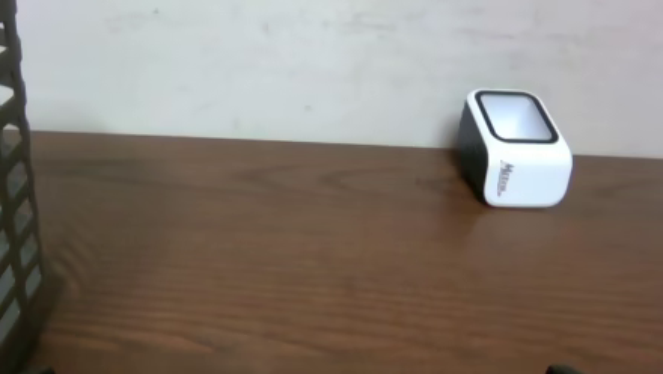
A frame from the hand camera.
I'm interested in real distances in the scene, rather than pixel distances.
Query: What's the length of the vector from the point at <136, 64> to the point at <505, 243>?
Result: 45.1cm
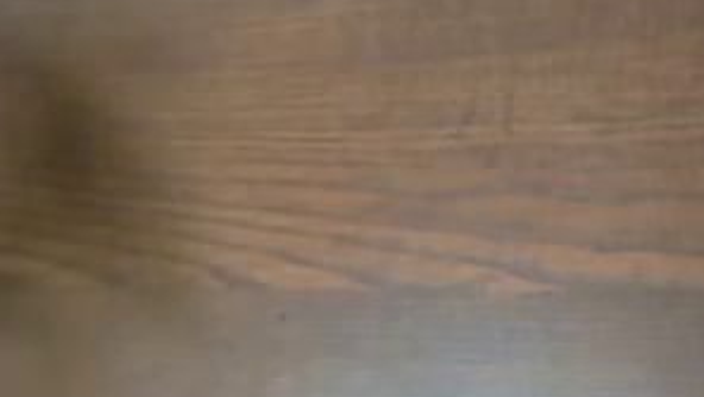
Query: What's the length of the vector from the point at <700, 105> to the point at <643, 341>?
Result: 12.2cm
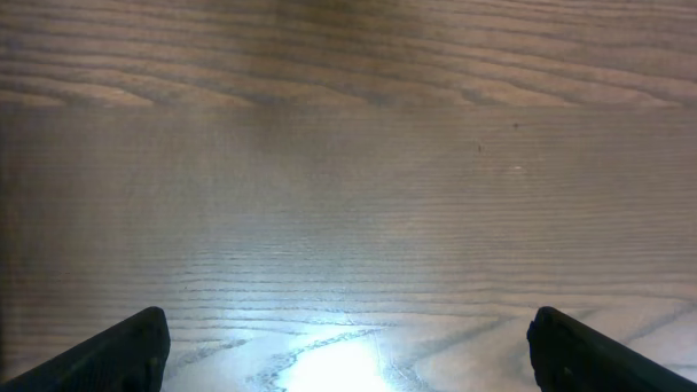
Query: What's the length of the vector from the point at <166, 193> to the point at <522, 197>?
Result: 28.8cm
